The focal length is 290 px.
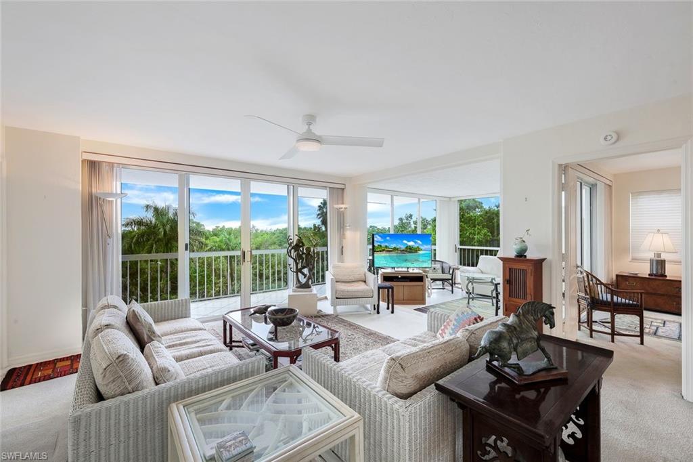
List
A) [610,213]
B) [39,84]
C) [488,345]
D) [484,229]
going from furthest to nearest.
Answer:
[484,229] → [610,213] → [39,84] → [488,345]

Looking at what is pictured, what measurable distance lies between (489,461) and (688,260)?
2.40 metres

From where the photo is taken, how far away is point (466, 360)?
1.68 meters

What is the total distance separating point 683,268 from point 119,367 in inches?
154

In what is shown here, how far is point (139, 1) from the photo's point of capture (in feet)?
4.46

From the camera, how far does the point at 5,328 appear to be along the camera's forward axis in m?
2.87

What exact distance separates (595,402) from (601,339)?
8.71 ft

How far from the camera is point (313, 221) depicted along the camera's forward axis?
559 centimetres

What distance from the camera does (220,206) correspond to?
4535 millimetres

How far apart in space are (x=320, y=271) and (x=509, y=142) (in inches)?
152

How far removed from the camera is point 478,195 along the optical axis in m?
7.28

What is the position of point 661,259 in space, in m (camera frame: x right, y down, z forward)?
(4.94, 0.44, 4.60)

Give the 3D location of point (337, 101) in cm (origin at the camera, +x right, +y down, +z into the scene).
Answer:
(-8, -106, 241)

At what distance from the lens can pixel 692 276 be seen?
7.46 feet

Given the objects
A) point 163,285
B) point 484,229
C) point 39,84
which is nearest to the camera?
point 39,84

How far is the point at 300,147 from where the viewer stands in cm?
258

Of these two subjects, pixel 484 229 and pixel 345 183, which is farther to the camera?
pixel 484 229

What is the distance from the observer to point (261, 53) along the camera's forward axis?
1766mm

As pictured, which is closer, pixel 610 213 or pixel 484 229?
pixel 610 213

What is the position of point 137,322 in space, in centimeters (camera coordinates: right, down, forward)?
(-154, 67, 216)

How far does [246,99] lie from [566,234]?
3.45 m

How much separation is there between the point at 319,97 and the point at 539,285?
9.22 feet

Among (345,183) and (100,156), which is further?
(345,183)
